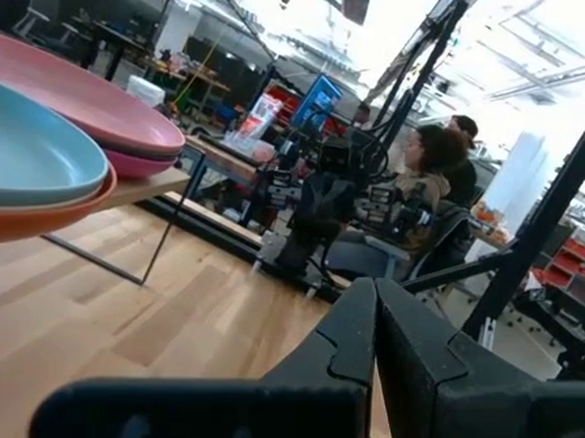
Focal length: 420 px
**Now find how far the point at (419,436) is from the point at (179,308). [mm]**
501 millimetres

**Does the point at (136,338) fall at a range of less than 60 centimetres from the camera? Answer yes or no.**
Yes

